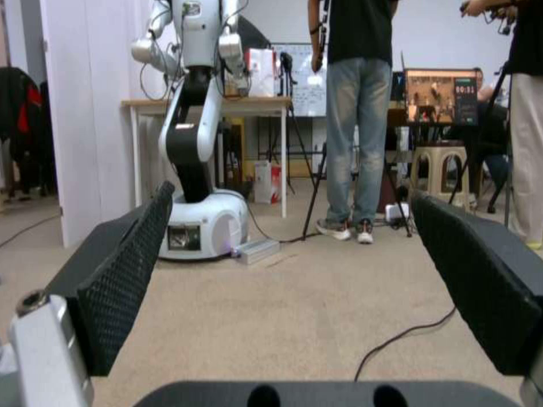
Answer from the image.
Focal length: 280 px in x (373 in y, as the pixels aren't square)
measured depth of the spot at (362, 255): 4.7 feet
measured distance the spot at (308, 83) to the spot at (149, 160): 7.6 feet
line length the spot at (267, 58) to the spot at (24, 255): 5.8 feet
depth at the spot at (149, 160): 8.5 feet
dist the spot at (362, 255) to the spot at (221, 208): 2.4 feet
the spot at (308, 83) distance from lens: 12.8 feet
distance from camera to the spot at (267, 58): 6.7 feet
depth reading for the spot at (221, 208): 4.6 feet
